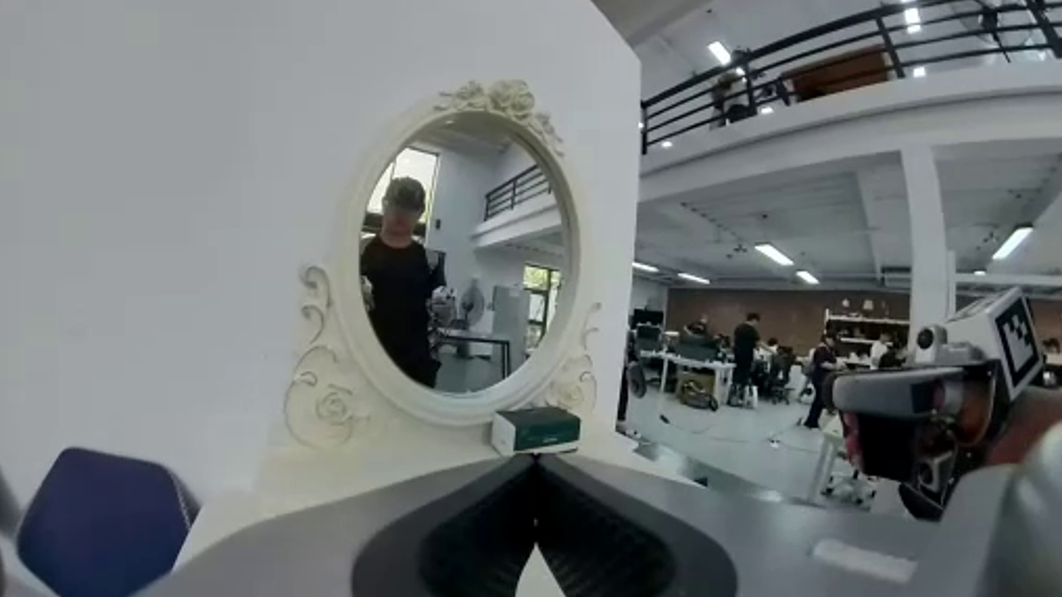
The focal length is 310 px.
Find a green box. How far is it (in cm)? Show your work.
Position in the image: (539, 431)
Endpoints: (490, 433), (580, 427)
Span in pixels = √((580 − 490)² + (433 − 427)²) = 90 px
True span ≈ 17.5 cm
Depth = focal length × true span ÷ span in pixels = 310 × 17.5 ÷ 90 = 60.3 cm
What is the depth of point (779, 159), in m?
1.758
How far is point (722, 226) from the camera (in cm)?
372.2
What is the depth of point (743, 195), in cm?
272.0
